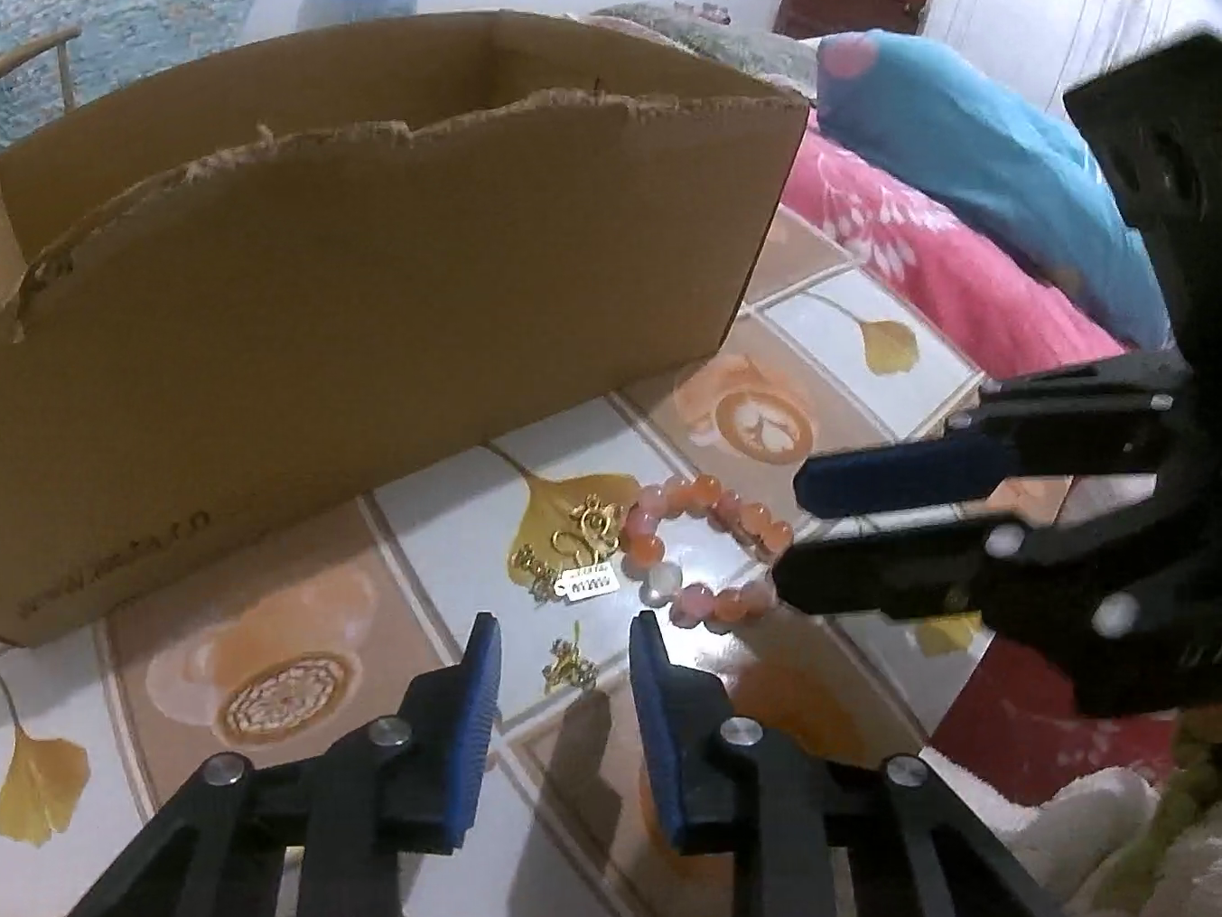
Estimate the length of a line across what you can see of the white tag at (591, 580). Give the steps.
Actual size ~ 1.7 cm
Endpoints: (555, 589), (615, 575)
Size in pixels = sqrt((615 - 555)**2 + (589 - 575)**2) = 62 px
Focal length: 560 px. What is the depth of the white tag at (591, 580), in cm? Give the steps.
Depth = focal length * actual size / size in pixels = 560 * 1.7 / 62 = 15.4 cm
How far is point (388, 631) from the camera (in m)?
0.14
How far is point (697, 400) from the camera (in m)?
0.20
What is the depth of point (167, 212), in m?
0.07
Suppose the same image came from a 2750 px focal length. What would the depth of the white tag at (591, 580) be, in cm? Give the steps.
Depth = focal length * actual size / size in pixels = 2750 * 1.7 / 62 = 75.4 cm
